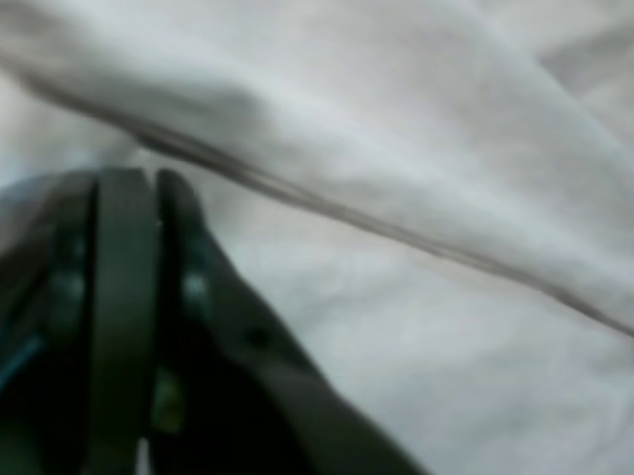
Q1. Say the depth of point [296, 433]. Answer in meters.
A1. 0.073m

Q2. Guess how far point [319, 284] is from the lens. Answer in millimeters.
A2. 161mm

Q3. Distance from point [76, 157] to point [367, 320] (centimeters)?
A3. 7.7cm

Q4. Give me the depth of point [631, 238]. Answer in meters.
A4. 0.237m

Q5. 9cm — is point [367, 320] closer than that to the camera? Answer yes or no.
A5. No

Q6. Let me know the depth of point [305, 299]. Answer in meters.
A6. 0.158m

